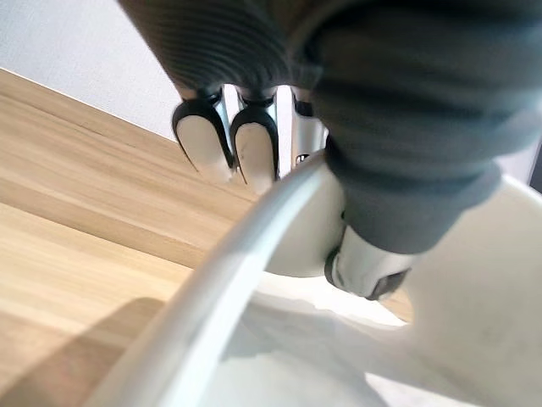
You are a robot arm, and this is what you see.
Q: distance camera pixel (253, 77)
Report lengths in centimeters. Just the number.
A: 6.9
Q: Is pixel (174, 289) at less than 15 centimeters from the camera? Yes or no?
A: Yes
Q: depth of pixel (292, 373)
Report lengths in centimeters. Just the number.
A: 10.6
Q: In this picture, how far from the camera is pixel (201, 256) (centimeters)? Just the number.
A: 13.0
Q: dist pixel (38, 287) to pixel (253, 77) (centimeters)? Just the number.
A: 9.6
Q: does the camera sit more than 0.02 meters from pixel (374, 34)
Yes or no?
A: Yes
